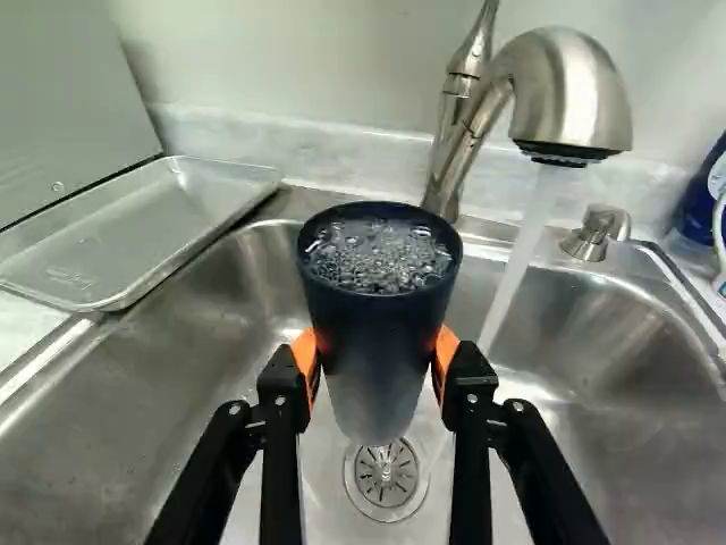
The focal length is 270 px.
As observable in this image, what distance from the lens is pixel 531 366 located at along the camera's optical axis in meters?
0.411

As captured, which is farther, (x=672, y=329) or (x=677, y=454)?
(x=672, y=329)

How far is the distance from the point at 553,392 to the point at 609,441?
0.281ft

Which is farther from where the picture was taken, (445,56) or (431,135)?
(431,135)

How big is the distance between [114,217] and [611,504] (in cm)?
73.0

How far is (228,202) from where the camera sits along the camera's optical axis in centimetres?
41.7

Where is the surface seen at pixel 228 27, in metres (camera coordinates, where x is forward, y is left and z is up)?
(0.377, 0.206, 0.366)

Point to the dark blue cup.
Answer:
[380, 300]

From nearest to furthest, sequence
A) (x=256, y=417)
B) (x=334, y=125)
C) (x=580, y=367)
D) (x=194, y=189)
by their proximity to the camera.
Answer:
(x=256, y=417) < (x=580, y=367) < (x=334, y=125) < (x=194, y=189)

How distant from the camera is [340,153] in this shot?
0.435 m

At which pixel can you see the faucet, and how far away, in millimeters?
[567, 95], 117 millimeters

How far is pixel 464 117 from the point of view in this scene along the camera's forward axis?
0.805ft

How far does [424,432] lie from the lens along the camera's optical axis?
39.5 centimetres

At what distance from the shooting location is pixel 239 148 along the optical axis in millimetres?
467

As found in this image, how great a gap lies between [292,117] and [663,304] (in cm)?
55.3

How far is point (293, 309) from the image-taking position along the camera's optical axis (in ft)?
1.516

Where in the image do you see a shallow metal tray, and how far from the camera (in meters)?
[137, 233], 0.353 meters

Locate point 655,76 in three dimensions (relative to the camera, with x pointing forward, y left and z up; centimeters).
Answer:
(30.9, -34.1, 25.0)

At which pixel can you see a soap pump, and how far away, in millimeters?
[596,233], 331 millimeters

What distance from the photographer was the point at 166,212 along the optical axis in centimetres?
39.7

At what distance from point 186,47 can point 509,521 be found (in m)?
0.787
